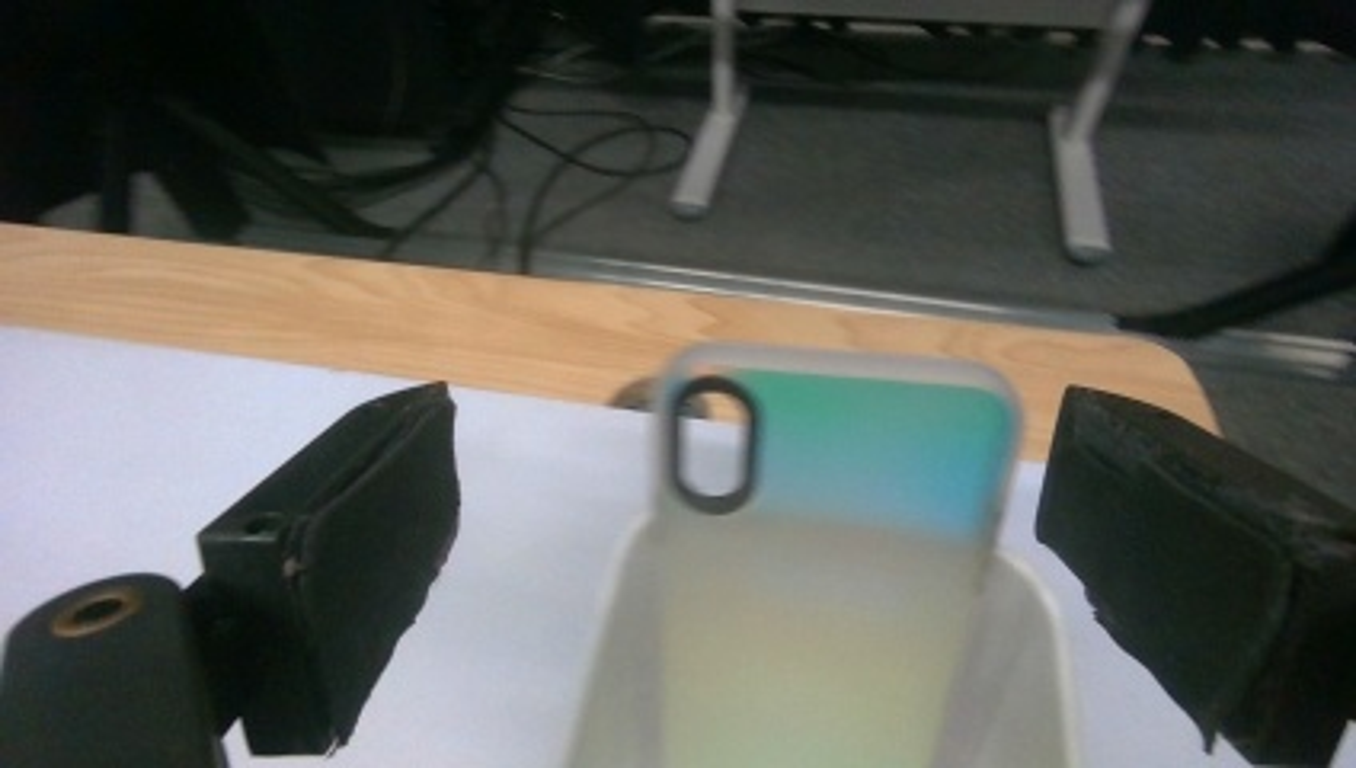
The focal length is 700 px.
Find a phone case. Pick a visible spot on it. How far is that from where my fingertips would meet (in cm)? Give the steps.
Where the fingertips would meet: pixel (731, 423), depth ~ 11.2 cm
Phone case: pixel (797, 590), depth ~ 15.6 cm
Forward = object depth - fingertip depth = 15.6 - 11.2 = 4.4 cm
Right of the fingertips ~ 1.8 cm
Down from the fingertips ~ 4.0 cm
Total distance = sqrt(forward**2 + right**2 + down**2) = sqrt(4.4**2 + 1.8**2 + 4.0**2) = 6.2 cm
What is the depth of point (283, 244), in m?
1.41
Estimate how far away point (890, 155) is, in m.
1.52
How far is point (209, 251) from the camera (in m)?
0.43
